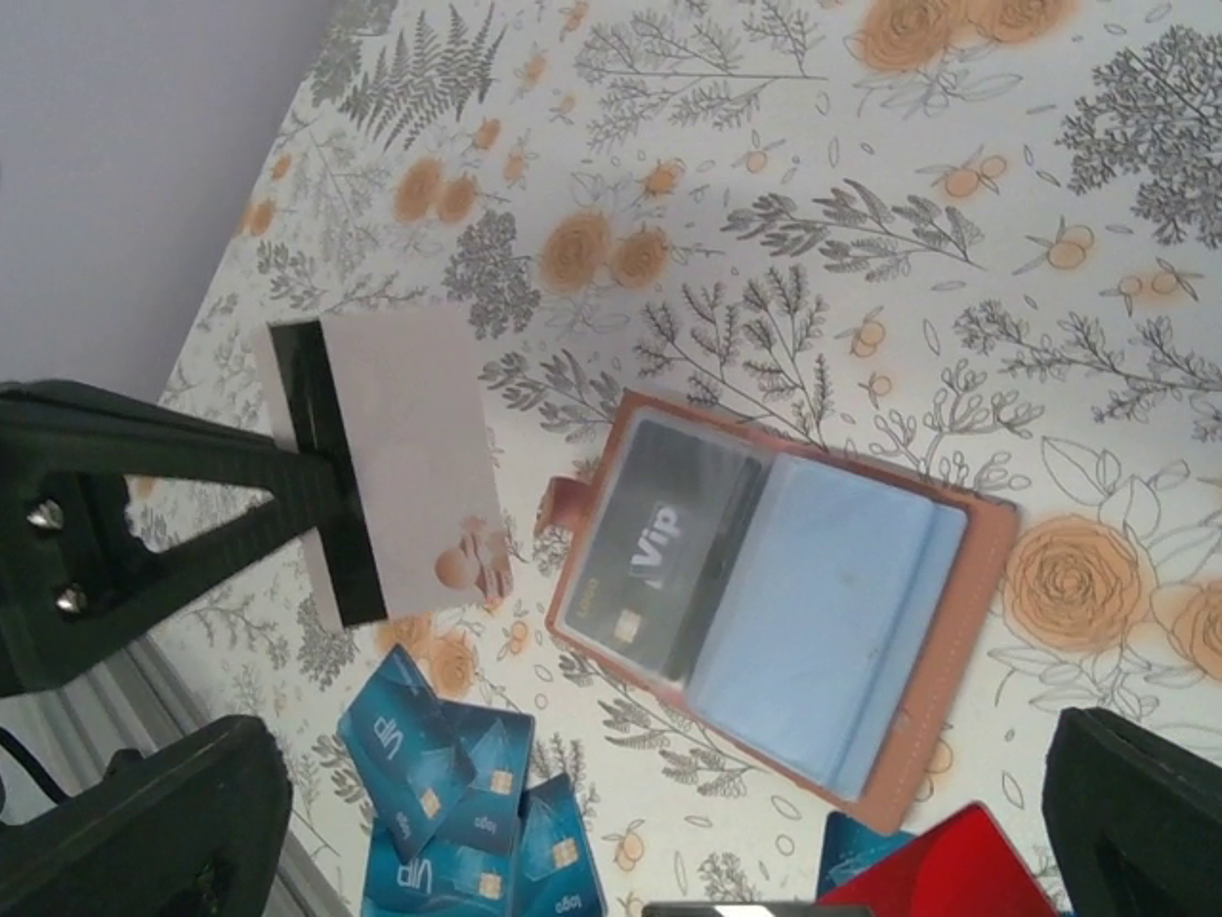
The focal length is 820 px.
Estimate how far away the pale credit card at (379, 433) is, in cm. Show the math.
True size ≈ 8.2 cm
Opposite edges: (360, 314), (410, 616)
Apparent size = sqrt((410 - 360)^2 + (616 - 314)^2) = 306 px
Depth = focal length * true size / apparent size = 820 * 8.2 / 306 = 22.0 cm
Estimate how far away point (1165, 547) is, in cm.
22.5
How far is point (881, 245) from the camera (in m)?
0.297
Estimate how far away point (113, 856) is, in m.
0.068
